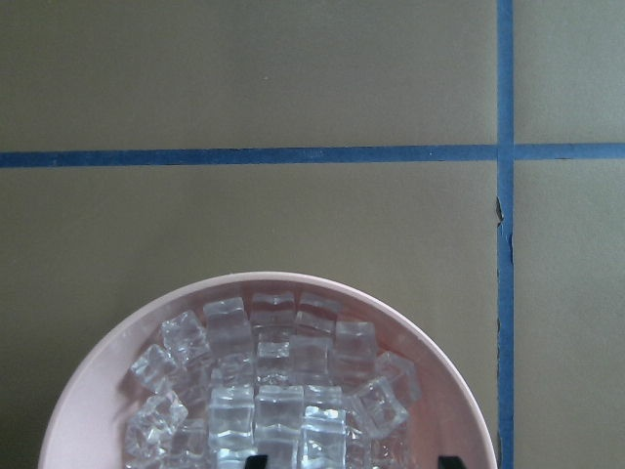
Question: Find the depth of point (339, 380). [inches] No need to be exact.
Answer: 9 inches

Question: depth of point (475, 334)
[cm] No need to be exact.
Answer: 29 centimeters

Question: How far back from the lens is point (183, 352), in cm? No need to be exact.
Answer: 24 centimeters

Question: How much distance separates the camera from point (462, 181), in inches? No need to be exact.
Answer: 11 inches

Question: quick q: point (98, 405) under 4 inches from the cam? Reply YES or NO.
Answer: NO

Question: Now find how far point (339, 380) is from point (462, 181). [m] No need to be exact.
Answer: 0.15 meters

